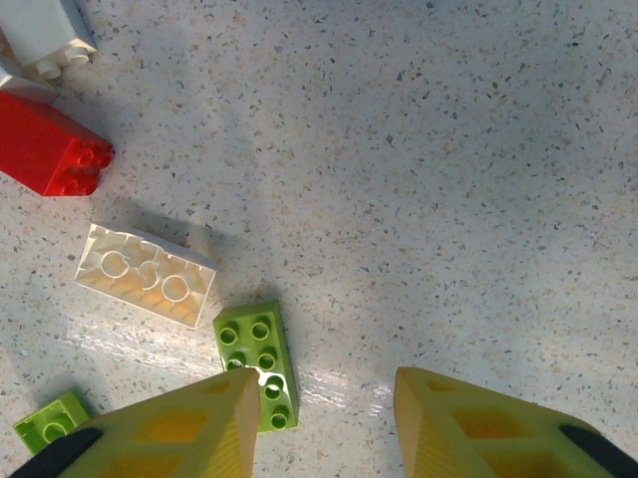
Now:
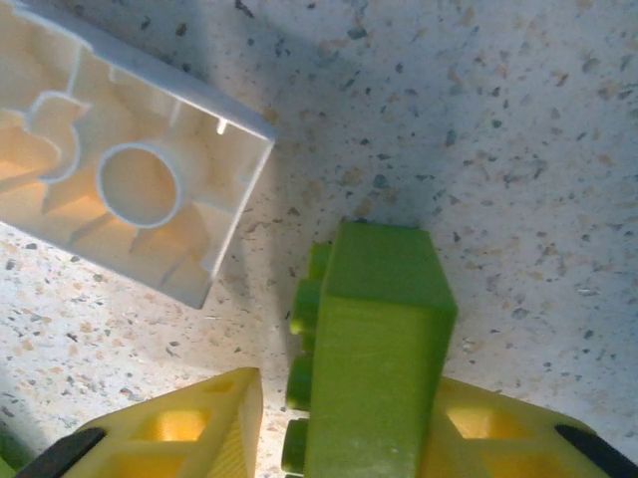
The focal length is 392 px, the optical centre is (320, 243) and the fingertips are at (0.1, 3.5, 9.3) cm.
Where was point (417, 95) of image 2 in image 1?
[271, 248]
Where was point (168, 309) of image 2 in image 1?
[184, 329]
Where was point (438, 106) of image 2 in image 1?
[279, 251]
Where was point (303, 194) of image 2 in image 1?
[235, 287]
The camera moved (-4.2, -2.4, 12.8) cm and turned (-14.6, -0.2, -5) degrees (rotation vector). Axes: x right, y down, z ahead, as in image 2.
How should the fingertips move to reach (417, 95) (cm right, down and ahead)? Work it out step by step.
In image 1: (271, 248)
Lens distortion: small
With the camera's turn undone = (271, 248) rotated by (14.6, 0.2, 5) degrees = (275, 142)
Parallax in x = 275 - 417 = -142 px
Pixels from centre = 275 - 320 = -45 px
Depth = (focal length * move right - pixels from centre * move ahead) / parallax = (392 * (-4.2) - (-45) * 12.8) / (-142) = (-1646.4 - (-576)) / (-142) = -1070.4 / (-142) = 7.5 cm
Right of the camera = (x - centre x) * depth / focal length = (417 - 320) * 7.5 / 392 = 1.9 cm
Down from the camera = (y - centre y) * depth / focal length = (95 - 243) * 7.5 / 392 = -2.8 cm
Offset = (right, down, depth) - fingertips = (1.9, -2.8, 7.5) - (0.1, 3.5, 9.3) = (1.8, -6.3, -1.8) cm
Between the fingers? no
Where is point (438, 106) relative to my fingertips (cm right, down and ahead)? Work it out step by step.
In image 1: (279, 251)
Lens distortion: small
With the camera's turn undone = (279, 251) rotated by (14.6, 0.2, 5) degrees = (283, 146)
Parallax in x = 283 - 438 = -155 px
Pixels from centre = 283 - 320 = -37 px
Depth = (focal length * move right - pixels from centre * move ahead) / parallax = (392 * (-4.2) - (-37) * 12.8) / (-155) = (-1646.4 - (-473.6)) / (-155) = -1172.8 / (-155) = 7.6 cm
Right of the camera = (x - centre x) * depth / focal length = (438 - 320) * 7.6 / 392 = 2.3 cm
Down from the camera = (y - centre y) * depth / focal length = (106 - 243) * 7.6 / 392 = -2.7 cm
Offset = (right, down, depth) - fingertips = (2.3, -2.7, 7.6) - (0.1, 3.5, 9.3) = (2.2, -6.2, -1.7) cm
Between the fingers? no
